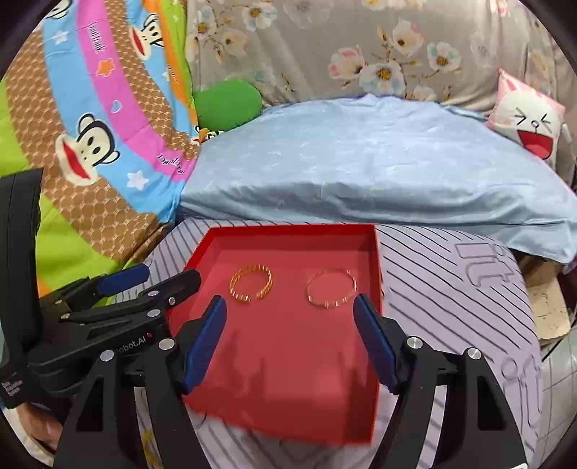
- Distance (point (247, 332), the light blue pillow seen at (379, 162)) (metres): 0.395
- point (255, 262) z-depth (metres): 0.323
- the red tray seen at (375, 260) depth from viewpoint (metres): 0.238
